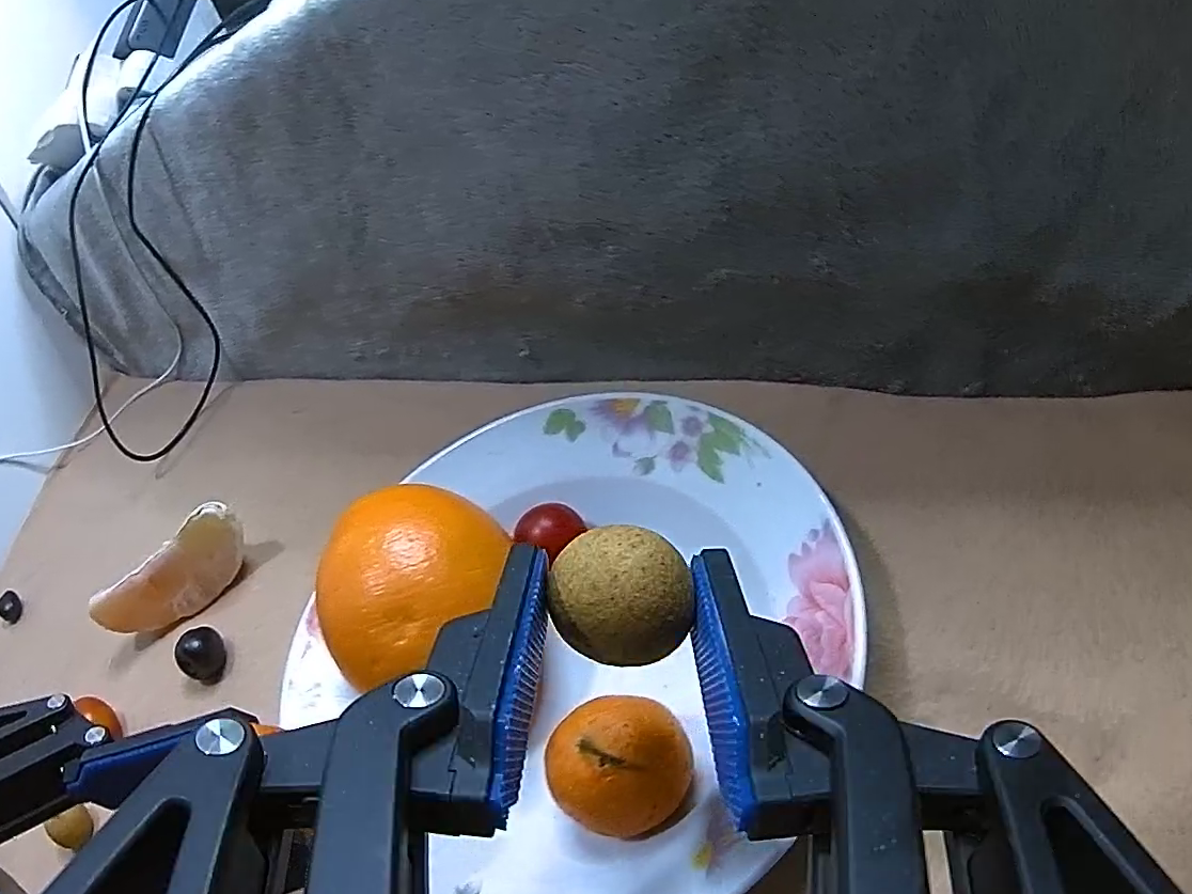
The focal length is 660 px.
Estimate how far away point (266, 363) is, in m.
0.37
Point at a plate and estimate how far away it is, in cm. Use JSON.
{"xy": [658, 452], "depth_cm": 20.7}
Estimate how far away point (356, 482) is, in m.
0.28
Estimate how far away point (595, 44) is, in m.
0.16
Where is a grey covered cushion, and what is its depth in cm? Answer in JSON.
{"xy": [819, 130], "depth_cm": 15.8}
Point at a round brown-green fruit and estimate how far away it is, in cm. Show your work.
Pixel: (622, 592)
Opposite edges: (621, 524), (621, 667)
Span in pixels = 667 - 524 = 143 px
True span ~ 2.5 cm
Depth = focal length * true span / span in pixels = 660 * 2.5 / 143 = 11.5 cm
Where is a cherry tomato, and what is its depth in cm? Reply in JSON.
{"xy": [549, 524], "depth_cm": 20.1}
